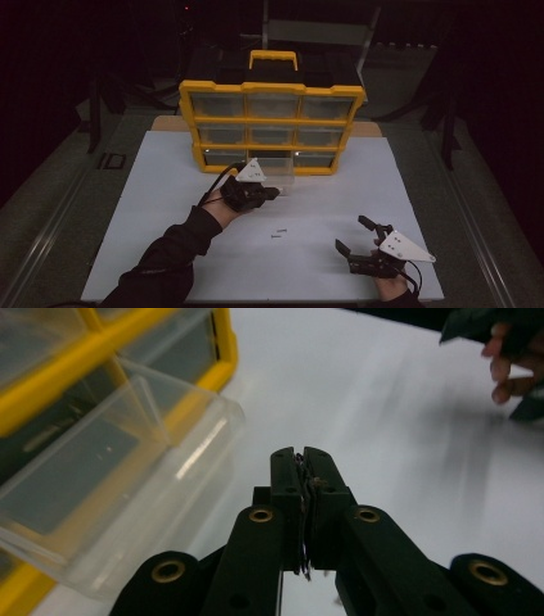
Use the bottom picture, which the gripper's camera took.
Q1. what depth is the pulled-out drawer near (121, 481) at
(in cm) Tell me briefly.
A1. In this image, the depth of the pulled-out drawer near (121, 481) is roughly 21.6 cm.

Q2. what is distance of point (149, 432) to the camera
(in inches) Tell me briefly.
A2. From where the picture was taken, point (149, 432) is about 8.6 in away.

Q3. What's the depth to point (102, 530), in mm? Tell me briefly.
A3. The distance from the camera to point (102, 530) is 221 mm.

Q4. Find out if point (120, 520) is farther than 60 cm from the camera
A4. No

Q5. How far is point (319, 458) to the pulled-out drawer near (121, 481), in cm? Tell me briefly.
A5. The estimated distance from the pulled-out drawer near (121, 481) to point (319, 458) is 17.9 cm.

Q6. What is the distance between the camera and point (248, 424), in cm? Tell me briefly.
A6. From the lens, point (248, 424) is about 29.2 cm away.

